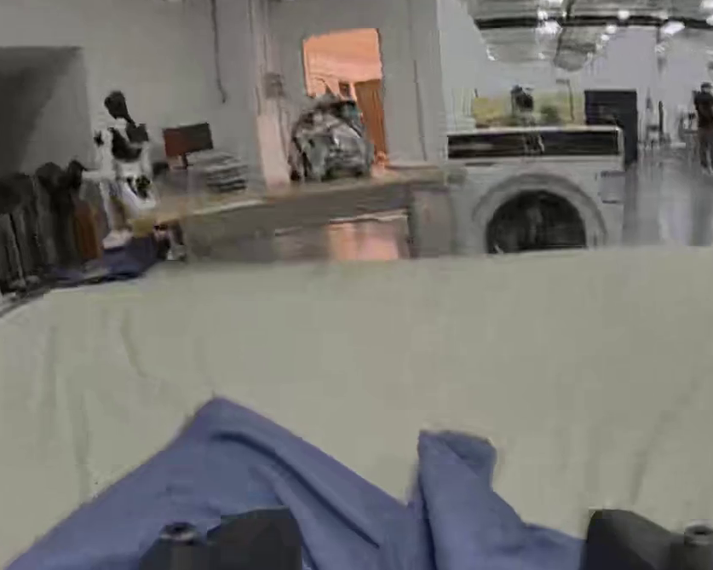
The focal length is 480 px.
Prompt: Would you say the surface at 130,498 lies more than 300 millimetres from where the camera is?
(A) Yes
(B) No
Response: A

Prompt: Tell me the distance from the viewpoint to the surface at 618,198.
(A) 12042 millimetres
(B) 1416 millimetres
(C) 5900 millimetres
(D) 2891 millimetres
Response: B

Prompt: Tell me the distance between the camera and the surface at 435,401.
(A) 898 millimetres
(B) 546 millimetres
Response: B

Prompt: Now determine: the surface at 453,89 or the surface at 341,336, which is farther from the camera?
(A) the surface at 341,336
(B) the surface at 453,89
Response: B

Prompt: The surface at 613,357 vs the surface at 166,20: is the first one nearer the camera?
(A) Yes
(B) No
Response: A

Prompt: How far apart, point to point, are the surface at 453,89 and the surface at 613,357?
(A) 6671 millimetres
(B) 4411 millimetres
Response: A

